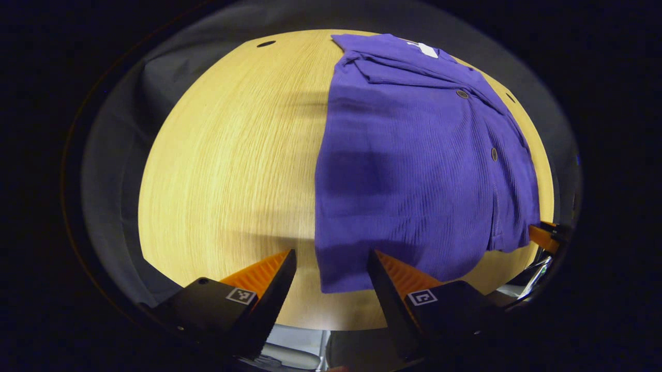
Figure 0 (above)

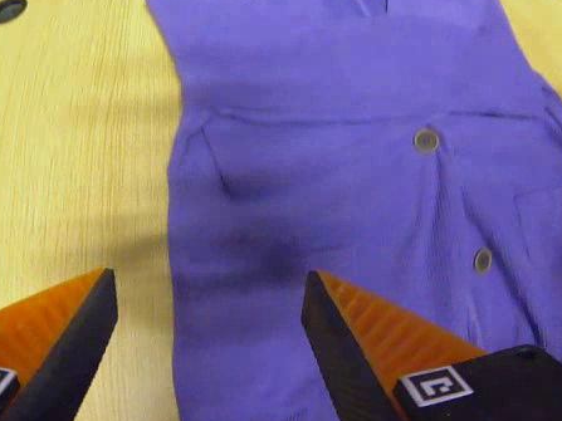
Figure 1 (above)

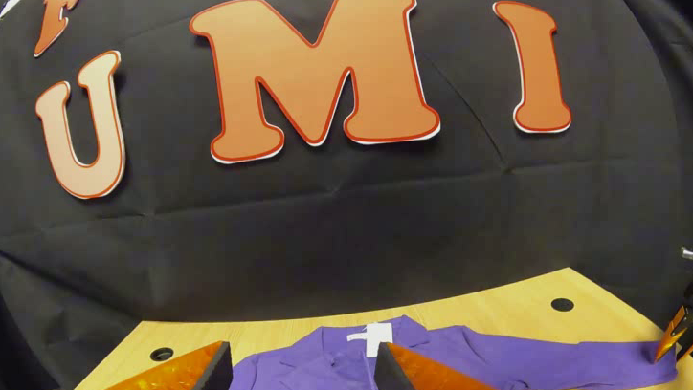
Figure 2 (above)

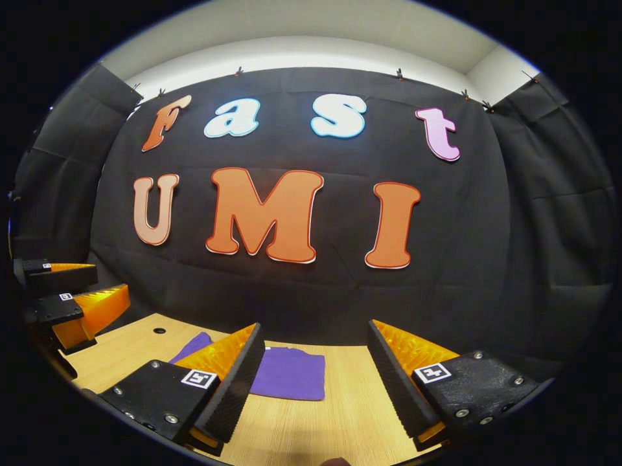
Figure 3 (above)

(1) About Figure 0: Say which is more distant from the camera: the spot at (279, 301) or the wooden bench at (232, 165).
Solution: The wooden bench at (232, 165) is deeper.
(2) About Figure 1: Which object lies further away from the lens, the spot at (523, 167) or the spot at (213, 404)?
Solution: The farther one is the spot at (523, 167).
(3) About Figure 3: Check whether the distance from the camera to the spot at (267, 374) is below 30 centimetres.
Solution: No
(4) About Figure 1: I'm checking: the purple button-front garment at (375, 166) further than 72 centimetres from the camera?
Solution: No
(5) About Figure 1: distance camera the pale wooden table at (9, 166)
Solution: It's 29.9 centimetres away.
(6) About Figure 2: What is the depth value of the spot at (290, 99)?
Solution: Looks like 47.2 centimetres.
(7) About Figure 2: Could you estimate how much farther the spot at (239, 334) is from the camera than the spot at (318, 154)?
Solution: That's about 9.1 centimetres.
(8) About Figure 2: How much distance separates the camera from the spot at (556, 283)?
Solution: Looks like 59.0 centimetres.
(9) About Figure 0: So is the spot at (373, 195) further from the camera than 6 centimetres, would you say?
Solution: Yes
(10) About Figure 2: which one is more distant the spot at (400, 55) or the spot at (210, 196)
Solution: The spot at (210, 196) is further.
